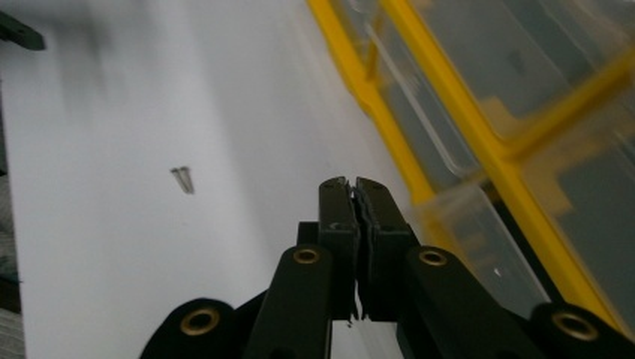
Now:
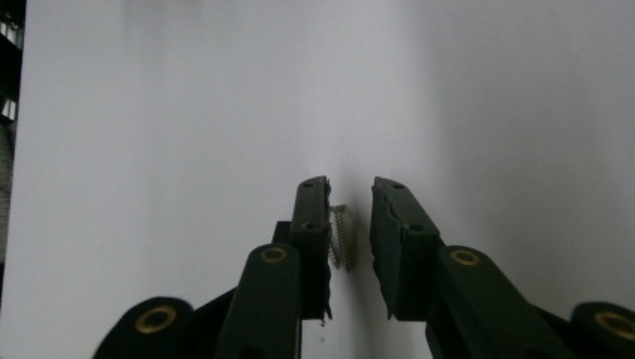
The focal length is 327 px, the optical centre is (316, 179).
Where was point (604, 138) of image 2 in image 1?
[288, 117]
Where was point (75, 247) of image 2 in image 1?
[57, 217]
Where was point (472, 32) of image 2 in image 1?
[236, 84]
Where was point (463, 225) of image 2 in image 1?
[238, 162]
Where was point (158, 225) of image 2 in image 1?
[101, 196]
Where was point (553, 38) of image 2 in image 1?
[268, 81]
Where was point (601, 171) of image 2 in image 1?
[288, 130]
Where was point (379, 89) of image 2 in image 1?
[199, 115]
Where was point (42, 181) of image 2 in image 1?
[31, 192]
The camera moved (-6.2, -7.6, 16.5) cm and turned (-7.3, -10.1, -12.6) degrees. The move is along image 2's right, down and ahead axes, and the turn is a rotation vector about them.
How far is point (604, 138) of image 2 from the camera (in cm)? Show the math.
In image 1: (288, 117)
Lens distortion: small
Corrected for the turn = (288, 117) rotated by (7.3, 10.1, 12.6) degrees = (365, 74)
Parallax in x = 365 - 604 = -239 px
Pixels from centre = 365 - 316 = 49 px
Depth = (focal length * move right - pixels from centre * move ahead) / parallax = (327 * (-6.2) - 49 * 16.5) / (-239) = (-2027.4 - 808.5) / (-239) = -2835.9 / (-239) = 11.9 cm
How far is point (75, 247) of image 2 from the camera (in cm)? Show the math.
In image 1: (57, 217)
Lens distortion: small
Corrected for the turn = (57, 217) rotated by (7.3, 10.1, 12.6) degrees = (142, 128)
Parallax in y = 128 - 247 = -119 px
Pixels from centre = 128 - 179 = -51 px
Depth = (focal length * move down - pixels from centre * move ahead) / parallax = (327 * (-7.6) - (-51) * 16.5) / (-119) = (-2485.2 - (-841.5)) / (-119) = -1643.7 / (-119) = 13.8 cm
